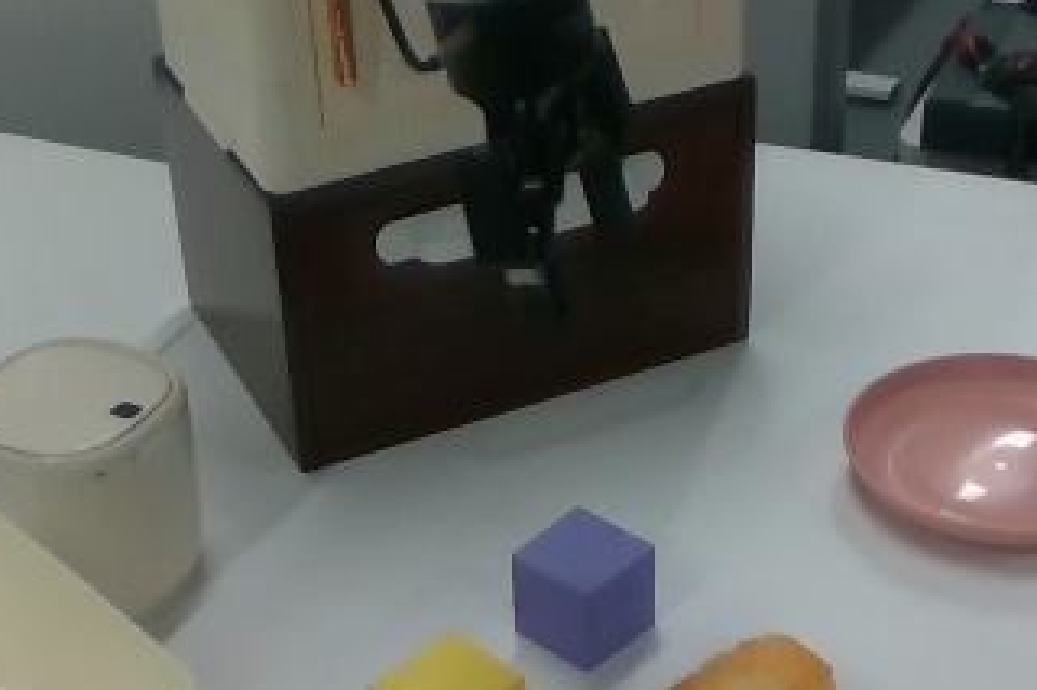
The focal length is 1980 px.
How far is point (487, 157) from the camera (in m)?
0.91
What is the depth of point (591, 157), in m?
1.02
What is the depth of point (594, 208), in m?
1.04
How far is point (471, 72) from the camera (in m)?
0.92
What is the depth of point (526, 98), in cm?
92.9
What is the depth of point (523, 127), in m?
0.93
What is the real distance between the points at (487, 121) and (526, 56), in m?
0.04
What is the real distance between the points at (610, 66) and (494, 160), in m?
0.13
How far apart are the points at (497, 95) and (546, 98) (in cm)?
3.5
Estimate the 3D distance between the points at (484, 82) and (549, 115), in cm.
4.1
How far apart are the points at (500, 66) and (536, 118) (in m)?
0.04
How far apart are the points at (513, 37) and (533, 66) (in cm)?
1.7
